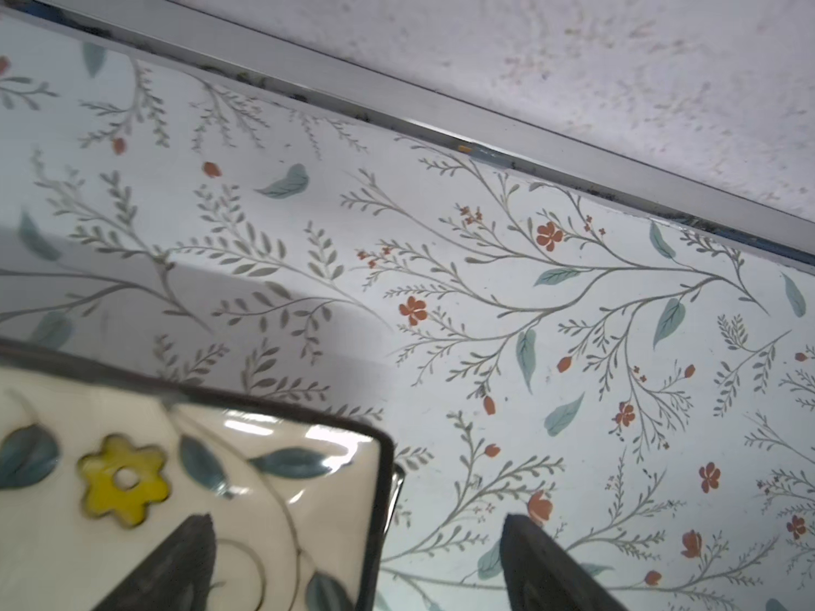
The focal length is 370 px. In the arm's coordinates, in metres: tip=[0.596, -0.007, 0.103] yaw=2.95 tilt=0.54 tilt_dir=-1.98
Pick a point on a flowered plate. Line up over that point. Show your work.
Flowered plate: at (40, 461)
Spot straight below the gripper: (337, 468)
Gap right in the image ≈ -0.111 m
Gap up in the image ≈ 0.006 m
Image right, in the arm's axes = (cos(yaw), sin(yaw)) = (cos(2.95), sin(2.95)) = (-0.982, 0.190)
Image up, in the arm's axes = (-sin(yaw), cos(yaw)) = (-0.190, -0.982)
Move = gap right * image right + gap up * image up = -0.111 * (-0.982, 0.190) + 0.006 * (-0.190, -0.982) = (0.108, -0.027) m
New position = tip + move = (0.596, -0.007) + (0.108, -0.027) = (0.704, -0.034) m
Length of the move = sqrt(0.108^2 + (-0.027)^2) = 0.111 m
Lined up before moving (within 0.02 m)? 0.111 >= 0.02, so no
